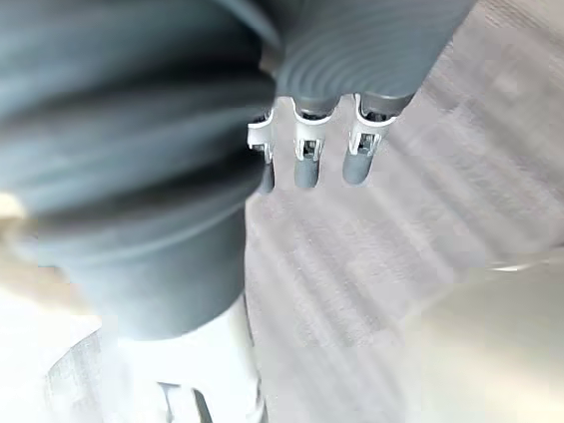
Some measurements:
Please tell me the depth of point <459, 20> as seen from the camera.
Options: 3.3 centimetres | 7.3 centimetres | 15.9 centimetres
7.3 centimetres

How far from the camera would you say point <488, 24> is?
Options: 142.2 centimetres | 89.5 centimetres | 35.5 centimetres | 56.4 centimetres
56.4 centimetres

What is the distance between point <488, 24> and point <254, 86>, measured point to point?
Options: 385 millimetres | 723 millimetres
723 millimetres

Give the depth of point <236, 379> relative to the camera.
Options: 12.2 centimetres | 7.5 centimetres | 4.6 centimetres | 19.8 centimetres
12.2 centimetres

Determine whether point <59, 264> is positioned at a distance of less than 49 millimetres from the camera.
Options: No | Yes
No

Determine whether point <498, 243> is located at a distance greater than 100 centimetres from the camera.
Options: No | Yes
No

